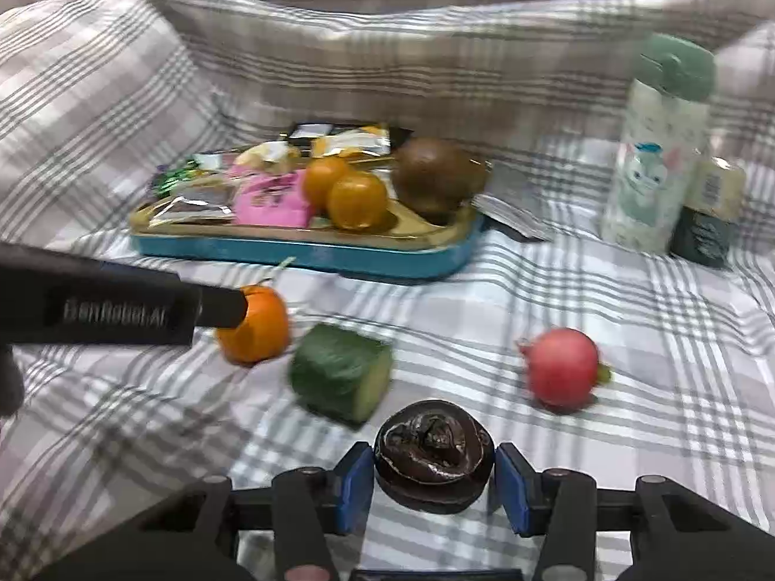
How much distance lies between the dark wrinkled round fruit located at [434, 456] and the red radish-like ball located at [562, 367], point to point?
Around 78 mm, point to point.
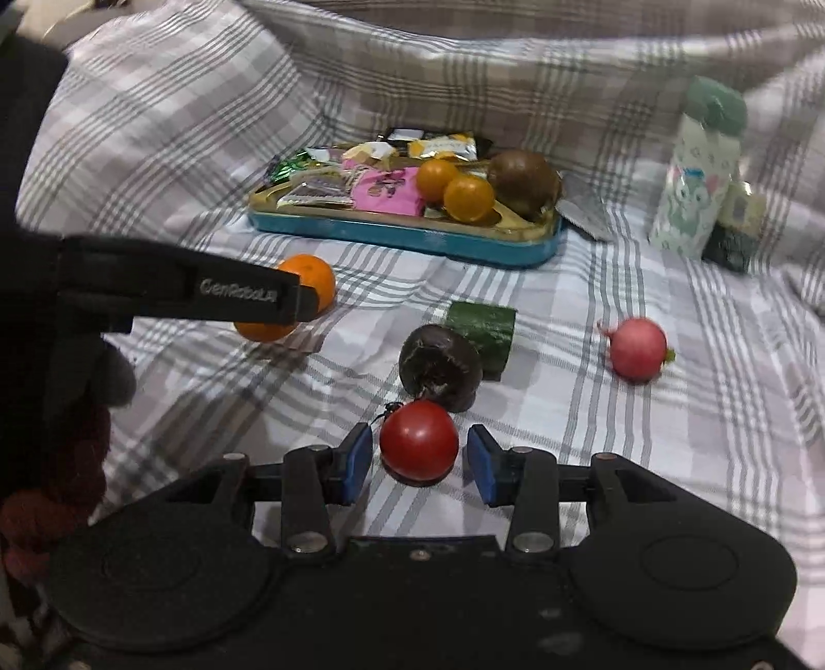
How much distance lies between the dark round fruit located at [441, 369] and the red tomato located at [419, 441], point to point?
Around 46 mm, point to point.
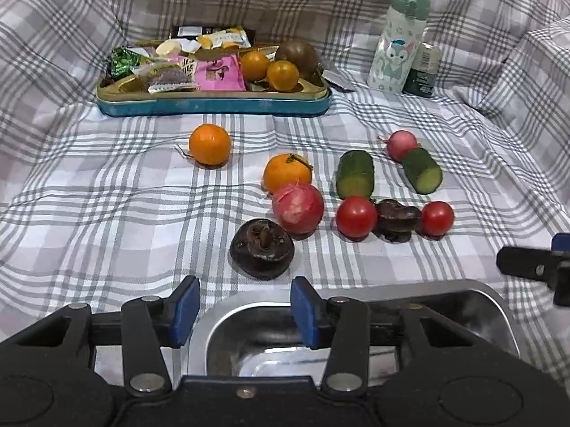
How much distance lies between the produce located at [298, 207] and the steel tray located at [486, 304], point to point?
Around 180 mm, point to point.
